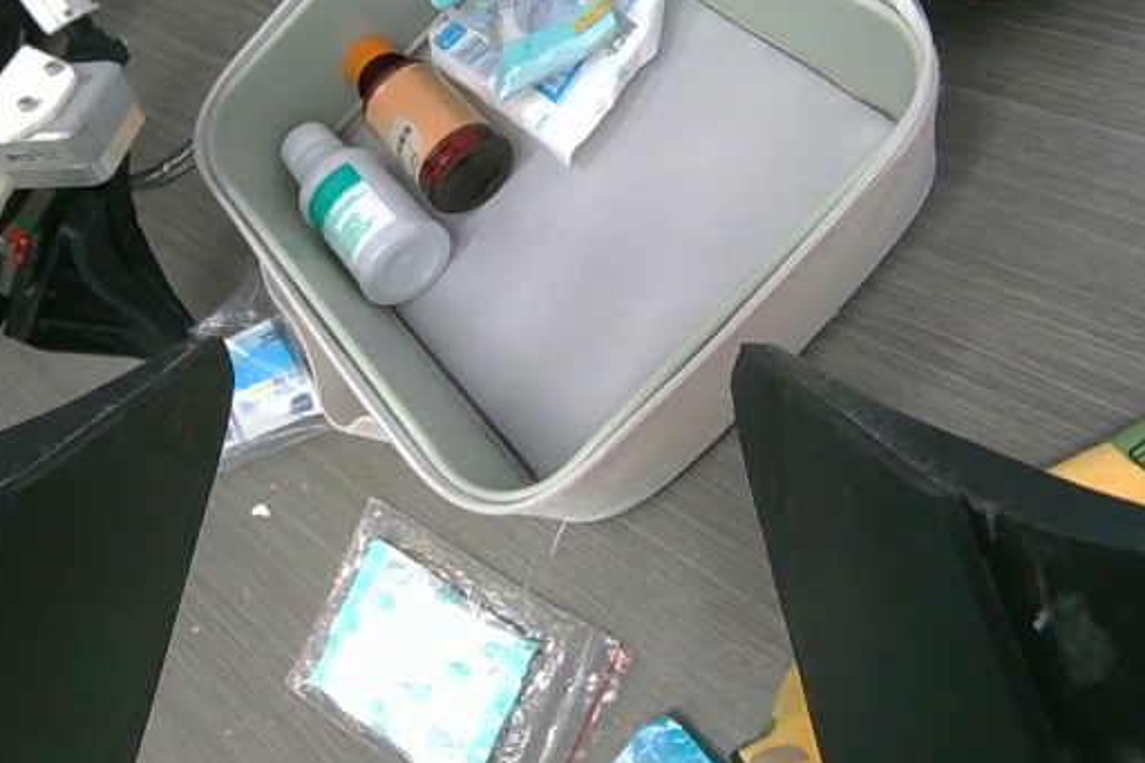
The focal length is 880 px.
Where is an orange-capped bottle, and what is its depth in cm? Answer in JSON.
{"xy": [441, 139], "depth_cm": 38.3}
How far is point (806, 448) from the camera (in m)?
0.116
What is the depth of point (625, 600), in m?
0.338
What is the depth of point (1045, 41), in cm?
33.8
